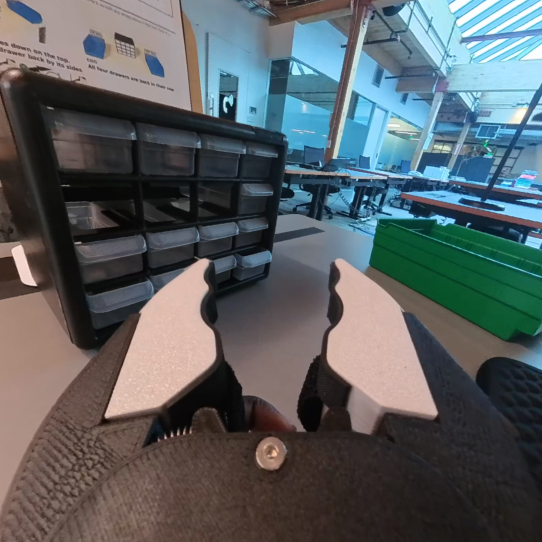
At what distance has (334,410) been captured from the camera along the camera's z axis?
0.06 meters

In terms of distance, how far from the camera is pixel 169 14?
0.39 m

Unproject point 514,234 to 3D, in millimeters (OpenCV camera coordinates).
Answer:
(1673, -243, 1724)

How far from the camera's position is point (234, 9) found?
14.275 feet

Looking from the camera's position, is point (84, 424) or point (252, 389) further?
point (252, 389)

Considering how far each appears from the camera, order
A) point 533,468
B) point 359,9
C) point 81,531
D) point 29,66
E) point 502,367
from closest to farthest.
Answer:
point 81,531 → point 533,468 → point 502,367 → point 29,66 → point 359,9

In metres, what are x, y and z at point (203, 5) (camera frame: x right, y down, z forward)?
(-1.023, -4.018, 4.028)

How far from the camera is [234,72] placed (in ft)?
15.58

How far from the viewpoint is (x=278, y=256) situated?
1.748 feet

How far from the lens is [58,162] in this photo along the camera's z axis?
18.3 centimetres

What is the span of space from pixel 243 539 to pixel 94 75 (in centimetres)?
47.4

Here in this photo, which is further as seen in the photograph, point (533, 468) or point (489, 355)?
point (489, 355)

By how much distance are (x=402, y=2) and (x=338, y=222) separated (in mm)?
2988

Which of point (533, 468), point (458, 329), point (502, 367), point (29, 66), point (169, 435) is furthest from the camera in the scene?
point (458, 329)

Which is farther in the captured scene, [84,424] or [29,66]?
[29,66]

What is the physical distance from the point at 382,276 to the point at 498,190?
2.51 metres

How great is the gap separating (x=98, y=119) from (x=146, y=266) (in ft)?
0.42

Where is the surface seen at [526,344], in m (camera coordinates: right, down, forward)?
(0.366, 0.106, 0.353)

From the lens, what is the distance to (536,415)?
21.7cm

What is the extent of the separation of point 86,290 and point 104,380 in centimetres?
19.5

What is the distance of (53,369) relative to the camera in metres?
0.22

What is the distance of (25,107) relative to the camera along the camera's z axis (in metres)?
0.15

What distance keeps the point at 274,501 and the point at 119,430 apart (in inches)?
1.49
